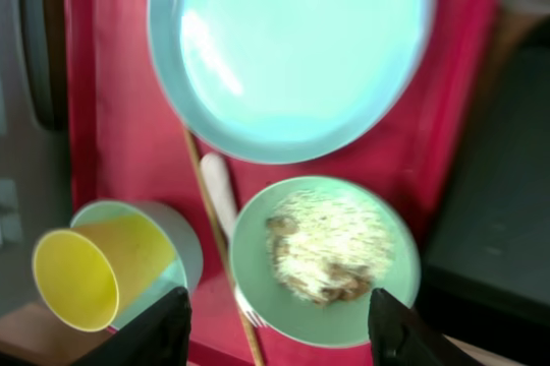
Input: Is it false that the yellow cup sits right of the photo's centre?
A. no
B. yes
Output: B
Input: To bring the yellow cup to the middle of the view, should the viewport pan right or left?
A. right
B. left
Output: B
